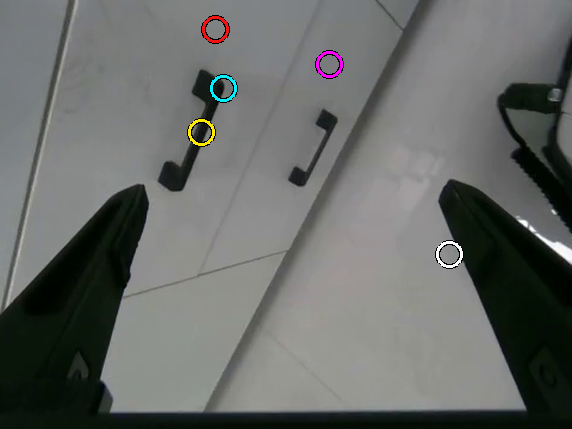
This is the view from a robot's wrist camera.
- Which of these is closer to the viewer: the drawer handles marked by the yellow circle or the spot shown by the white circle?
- The drawer handles marked by the yellow circle
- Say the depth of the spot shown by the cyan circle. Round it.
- Approximately 12 inches
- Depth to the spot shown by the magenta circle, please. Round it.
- Approximately 16 inches
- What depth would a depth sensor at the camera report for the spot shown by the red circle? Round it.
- Approximately 11 inches
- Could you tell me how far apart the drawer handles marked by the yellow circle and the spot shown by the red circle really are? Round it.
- Approximately 3 inches
